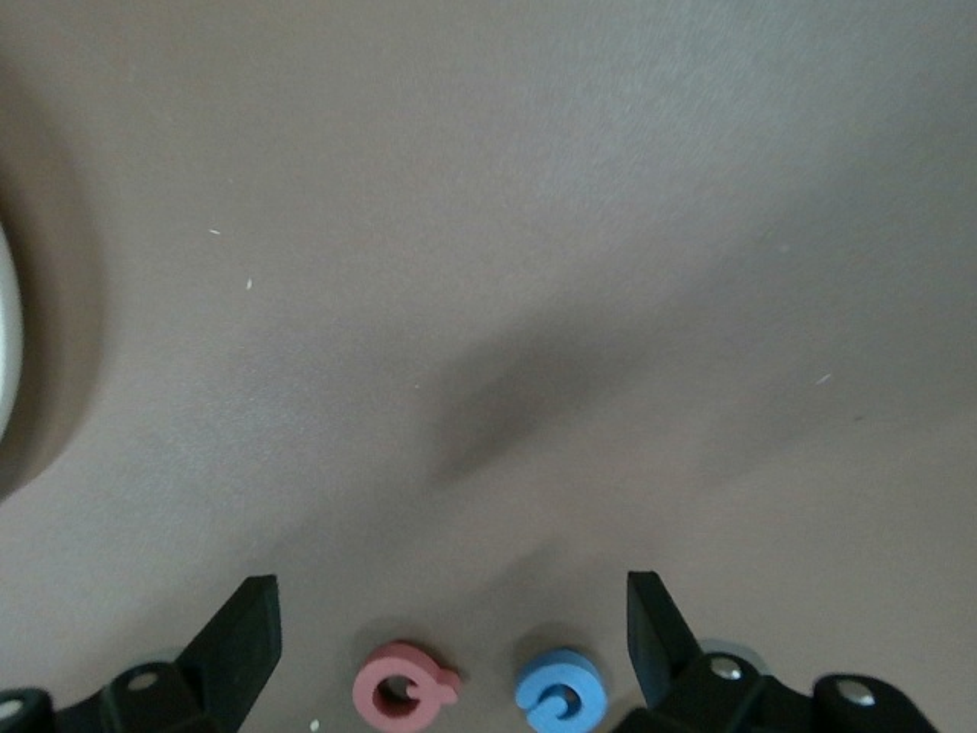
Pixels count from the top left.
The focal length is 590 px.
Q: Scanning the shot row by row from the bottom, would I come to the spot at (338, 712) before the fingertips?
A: Yes.
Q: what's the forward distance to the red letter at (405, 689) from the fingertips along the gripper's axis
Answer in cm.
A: 5.3 cm.
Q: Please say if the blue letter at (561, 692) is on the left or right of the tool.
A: Right.
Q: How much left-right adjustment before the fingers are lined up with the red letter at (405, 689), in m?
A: Left 0.022 m.
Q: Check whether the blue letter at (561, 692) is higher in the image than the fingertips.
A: No.
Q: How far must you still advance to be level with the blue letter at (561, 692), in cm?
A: 4.5 cm.
